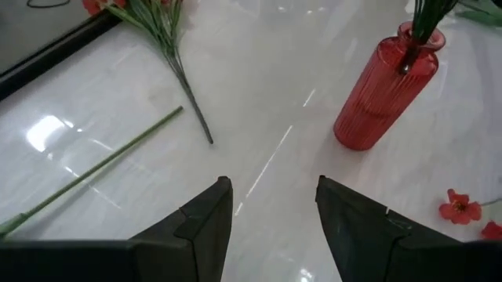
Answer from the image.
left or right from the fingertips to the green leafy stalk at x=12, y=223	left
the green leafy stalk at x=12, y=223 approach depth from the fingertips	8.6 cm
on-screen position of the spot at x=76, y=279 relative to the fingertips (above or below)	below
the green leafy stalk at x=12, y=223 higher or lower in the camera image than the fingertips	lower
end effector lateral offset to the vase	right by 10.6 cm
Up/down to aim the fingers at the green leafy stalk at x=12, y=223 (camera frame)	down
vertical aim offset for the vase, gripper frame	up by 3.2 cm
